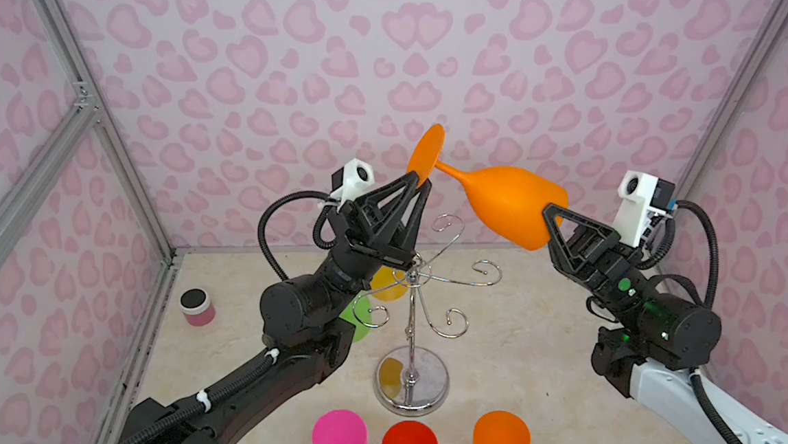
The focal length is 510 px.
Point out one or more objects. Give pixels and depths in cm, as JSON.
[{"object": "pink plastic wine glass", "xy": [340, 439], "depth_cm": 79.3}]
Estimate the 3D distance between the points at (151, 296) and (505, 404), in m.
0.832
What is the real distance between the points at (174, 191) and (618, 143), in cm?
95.4
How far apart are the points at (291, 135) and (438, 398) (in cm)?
59.6
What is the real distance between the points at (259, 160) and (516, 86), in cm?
53.4
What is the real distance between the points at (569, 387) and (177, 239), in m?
0.946
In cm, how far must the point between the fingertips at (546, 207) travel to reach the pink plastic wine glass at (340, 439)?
46.4
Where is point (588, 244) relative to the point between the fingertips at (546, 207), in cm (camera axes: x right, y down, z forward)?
5.0, 4.0, 0.8
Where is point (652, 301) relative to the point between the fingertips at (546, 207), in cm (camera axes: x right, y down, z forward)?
12.1, 10.3, 0.8
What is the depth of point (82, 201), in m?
0.953
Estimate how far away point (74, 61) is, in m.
0.880
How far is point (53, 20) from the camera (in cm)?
83.0
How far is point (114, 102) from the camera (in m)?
0.974
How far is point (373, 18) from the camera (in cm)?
87.7
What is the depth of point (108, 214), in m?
1.044
